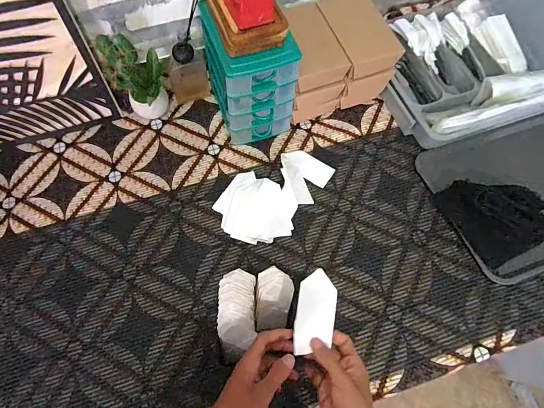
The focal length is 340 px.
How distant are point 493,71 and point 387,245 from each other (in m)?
0.50

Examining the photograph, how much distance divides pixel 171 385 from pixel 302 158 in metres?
0.49

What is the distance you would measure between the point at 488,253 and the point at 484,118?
26.8cm

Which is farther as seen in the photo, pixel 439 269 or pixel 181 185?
pixel 181 185

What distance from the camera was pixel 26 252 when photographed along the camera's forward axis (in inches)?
24.75

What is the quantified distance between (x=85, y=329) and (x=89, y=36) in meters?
0.55

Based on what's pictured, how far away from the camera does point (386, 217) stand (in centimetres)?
67.8

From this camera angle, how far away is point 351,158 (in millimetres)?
735

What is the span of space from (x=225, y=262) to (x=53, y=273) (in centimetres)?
31.8

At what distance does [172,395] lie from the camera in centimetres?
53.9

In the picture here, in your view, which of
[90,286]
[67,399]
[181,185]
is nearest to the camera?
[67,399]

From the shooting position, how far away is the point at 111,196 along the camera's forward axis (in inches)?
27.05

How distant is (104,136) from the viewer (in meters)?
0.75

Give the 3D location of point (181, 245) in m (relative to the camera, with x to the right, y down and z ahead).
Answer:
(-0.174, 0.079, 0.645)

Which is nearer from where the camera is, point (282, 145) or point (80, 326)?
point (80, 326)

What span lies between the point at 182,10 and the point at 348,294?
639mm

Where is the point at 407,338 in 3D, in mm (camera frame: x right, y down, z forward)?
(224, 223, 587)

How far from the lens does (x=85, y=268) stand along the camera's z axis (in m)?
0.62

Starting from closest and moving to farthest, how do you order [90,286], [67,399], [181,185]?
[67,399] → [90,286] → [181,185]

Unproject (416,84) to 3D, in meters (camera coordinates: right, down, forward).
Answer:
(0.326, -0.270, 0.797)

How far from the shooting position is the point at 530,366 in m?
1.32

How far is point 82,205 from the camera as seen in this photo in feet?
2.22

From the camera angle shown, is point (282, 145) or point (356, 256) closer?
point (356, 256)
